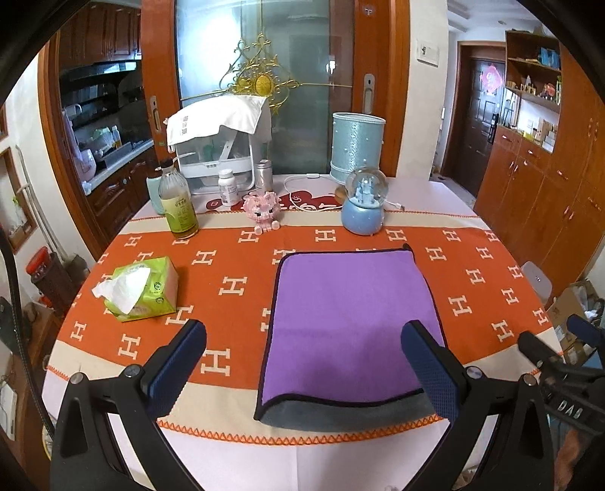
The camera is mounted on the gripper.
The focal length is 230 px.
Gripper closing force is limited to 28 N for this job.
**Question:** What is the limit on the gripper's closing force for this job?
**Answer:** The gripper's closing force is limited to 28 N.

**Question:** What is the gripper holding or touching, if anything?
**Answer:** Nothing; it is empty.

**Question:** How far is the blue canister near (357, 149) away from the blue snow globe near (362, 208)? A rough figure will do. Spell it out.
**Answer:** One hundred fifty-eight millimetres

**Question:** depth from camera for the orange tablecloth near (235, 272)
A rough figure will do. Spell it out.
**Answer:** Four hundred forty-three millimetres

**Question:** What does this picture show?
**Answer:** A robot's grippers reach over a table with a patterned cloth, a purple cloth, and household items such as a tissue pack and a snow globe, in a home with wooden cabinets.

